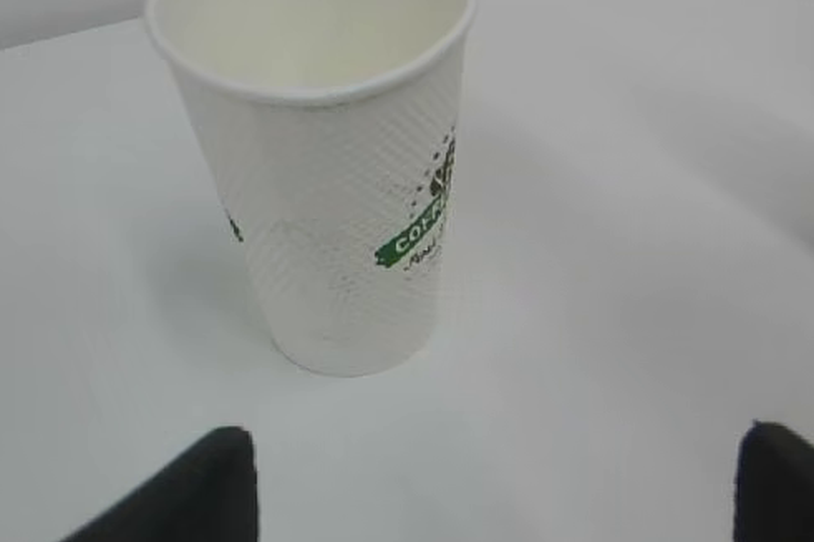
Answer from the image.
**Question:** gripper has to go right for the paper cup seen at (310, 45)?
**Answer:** nope

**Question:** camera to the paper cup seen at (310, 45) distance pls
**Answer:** 0.255m

